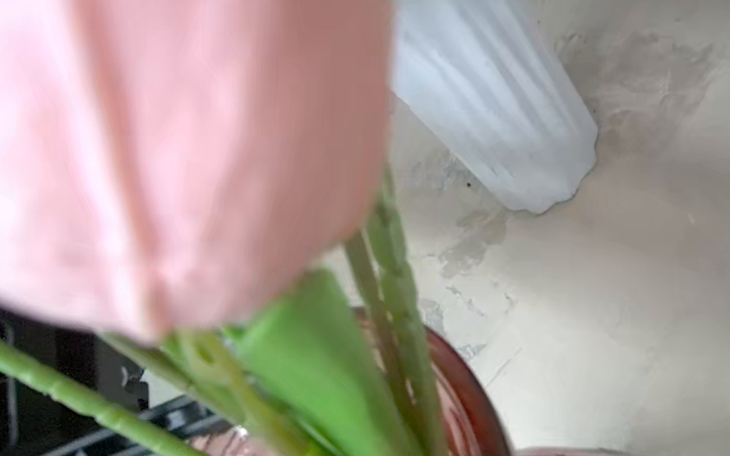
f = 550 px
which of point (568, 419) and point (500, 236) does the camera see from farther away Answer: point (500, 236)
which of point (635, 31) and point (496, 148) does the camera see from farther away Answer: point (635, 31)
which of point (671, 88) and point (604, 396) does the camera see from farther away Answer: point (671, 88)
Looking at this photo, what's the depth of point (467, 146) (cm)? Leave out the unit. Answer: 32.0
